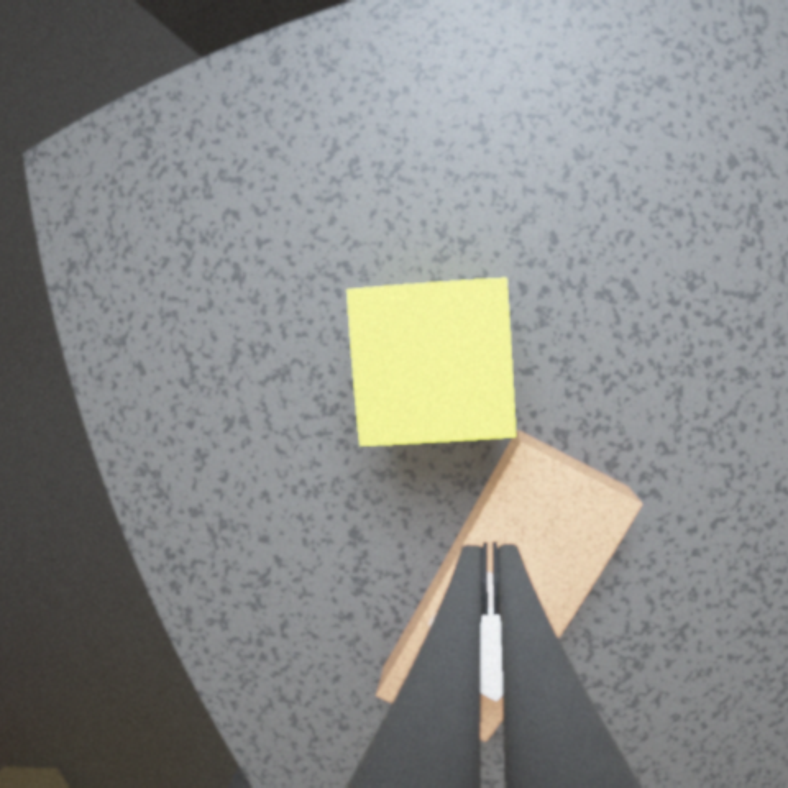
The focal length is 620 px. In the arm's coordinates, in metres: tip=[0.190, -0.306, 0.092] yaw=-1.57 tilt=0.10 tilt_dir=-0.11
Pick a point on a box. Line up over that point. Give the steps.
Box: pixel (550, 536)
Going straight down, the gripper lands at: (485, 440)
Gap right in the image ≈ 0.027 m
Gap up in the image ≈ -0.036 m
Image right, in the arm's axes = (cos(yaw), sin(yaw)) = (cos(-1.57), sin(-1.57)) = (0.001, -1.000)
Image up, in the arm's axes = (-sin(yaw), cos(yaw)) = (1.000, 0.001)
Move = gap right × image right + gap up × image up = 0.027 × (0.001, -1.000) + (-0.036) × (1.000, 0.001) = (-0.036, -0.027) m
Goal = tip + move = (0.190, -0.306) + (-0.036, -0.027) = (0.154, -0.333) m
Distance to move = √((-0.036)² + (-0.027)²) = 0.045 m
Lined up before moving (within 0.02 m)? 0.045 ≥ 0.02, so no
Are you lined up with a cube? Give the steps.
Cube: pixel (432, 361)
Going straight down, the gripper lands at: (485, 440)
Gap right in the image ≈ -0.019 m
Gap up in the image ≈ 0.041 m
Image right, in the arm's axes = (cos(yaw), sin(yaw)) = (cos(-1.57), sin(-1.57)) = (0.001, -1.000)
Image up, in the arm's axes = (-sin(yaw), cos(yaw)) = (1.000, 0.001)
Move = gap right × image right + gap up × image up = -0.019 × (0.001, -1.000) + 0.041 × (1.000, 0.001) = (0.041, 0.019) m
Goal = tip + move = (0.190, -0.306) + (0.041, 0.019) = (0.231, -0.287) m
Distance to move = √(0.041² + 0.019²) = 0.045 m
Lined up (within 0.02 m)? 0.045 ≥ 0.02, so no
